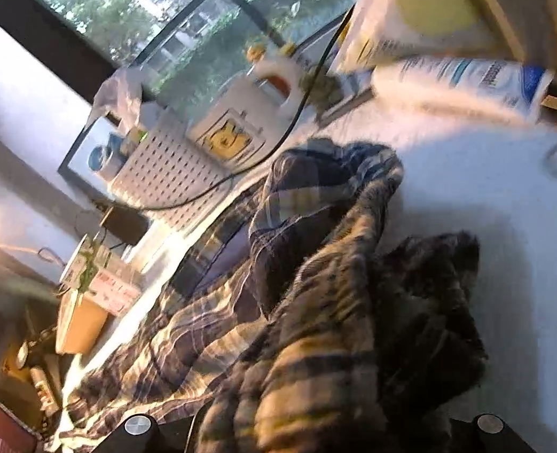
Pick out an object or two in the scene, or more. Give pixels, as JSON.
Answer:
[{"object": "plaid pants", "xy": [315, 313]}]

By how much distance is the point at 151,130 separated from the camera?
31.1cm

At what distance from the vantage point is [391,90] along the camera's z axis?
0.689ft

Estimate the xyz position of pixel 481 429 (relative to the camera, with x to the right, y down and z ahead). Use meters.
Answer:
(0.050, 0.050, 0.058)

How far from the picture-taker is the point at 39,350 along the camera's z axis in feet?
1.468

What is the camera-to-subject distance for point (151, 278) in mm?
407

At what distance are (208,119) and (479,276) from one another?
28.6cm

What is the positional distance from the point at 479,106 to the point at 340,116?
0.140m

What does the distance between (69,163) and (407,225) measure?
7.352ft

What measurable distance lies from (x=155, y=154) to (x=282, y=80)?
153 millimetres

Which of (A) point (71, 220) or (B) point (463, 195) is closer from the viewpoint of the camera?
(B) point (463, 195)

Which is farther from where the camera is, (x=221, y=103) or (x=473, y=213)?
(x=221, y=103)

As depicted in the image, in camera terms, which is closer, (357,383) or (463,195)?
(357,383)

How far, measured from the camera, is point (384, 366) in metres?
0.072

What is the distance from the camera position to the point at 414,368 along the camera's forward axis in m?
0.070

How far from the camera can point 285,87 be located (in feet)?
1.085

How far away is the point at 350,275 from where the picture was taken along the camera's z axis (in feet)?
0.276

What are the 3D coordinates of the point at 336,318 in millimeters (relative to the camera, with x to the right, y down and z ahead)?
(14, 22, 75)
